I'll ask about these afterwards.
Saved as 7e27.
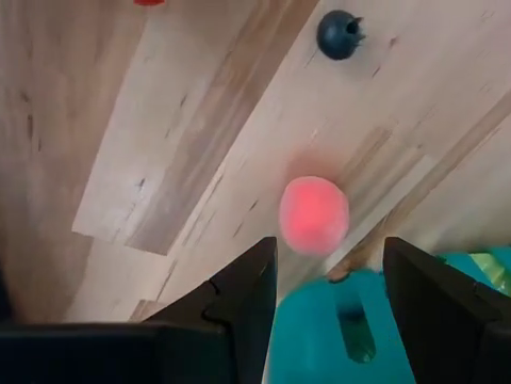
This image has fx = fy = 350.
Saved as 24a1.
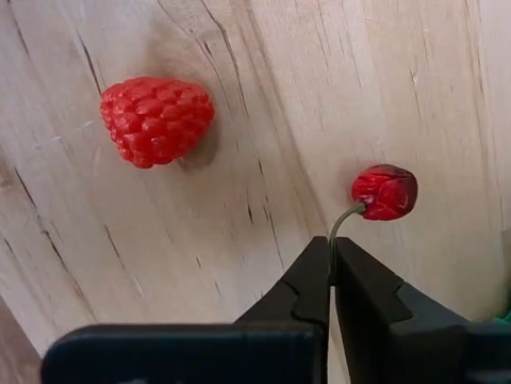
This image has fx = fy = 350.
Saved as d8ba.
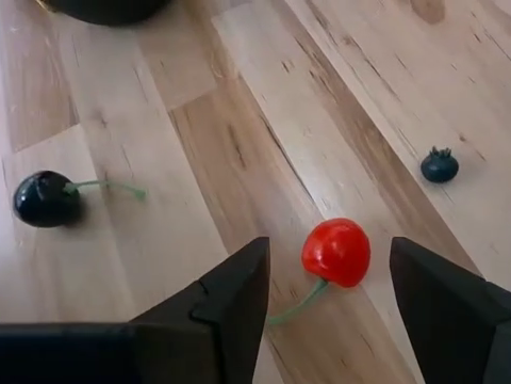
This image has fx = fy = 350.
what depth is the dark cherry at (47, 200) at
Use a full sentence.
The camera sees the dark cherry at (47, 200) at a depth of 149 mm.
